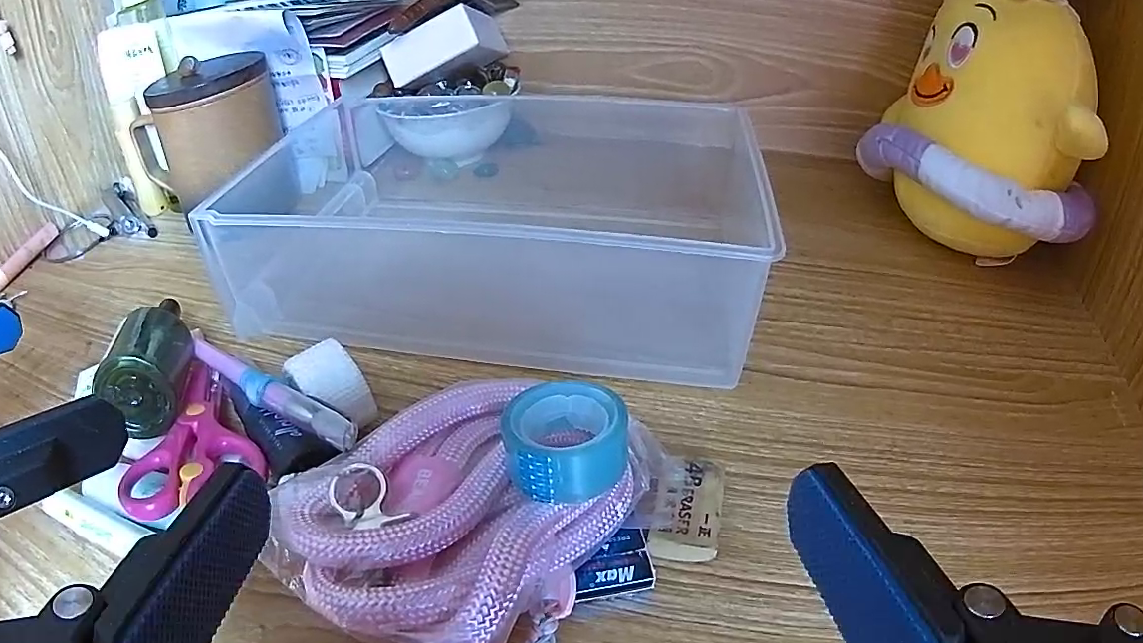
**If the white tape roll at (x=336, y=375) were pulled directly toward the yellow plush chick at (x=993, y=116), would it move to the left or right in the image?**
right

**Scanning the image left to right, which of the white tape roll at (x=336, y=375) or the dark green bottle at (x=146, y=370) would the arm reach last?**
the white tape roll

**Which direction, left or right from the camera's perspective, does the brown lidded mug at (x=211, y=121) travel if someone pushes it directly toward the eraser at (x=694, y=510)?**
right

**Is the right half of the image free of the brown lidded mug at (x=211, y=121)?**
yes

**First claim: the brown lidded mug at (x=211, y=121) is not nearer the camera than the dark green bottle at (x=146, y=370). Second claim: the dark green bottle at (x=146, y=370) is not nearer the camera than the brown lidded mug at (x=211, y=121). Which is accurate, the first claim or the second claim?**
the first claim

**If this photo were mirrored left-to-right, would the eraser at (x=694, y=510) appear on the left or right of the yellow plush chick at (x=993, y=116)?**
right

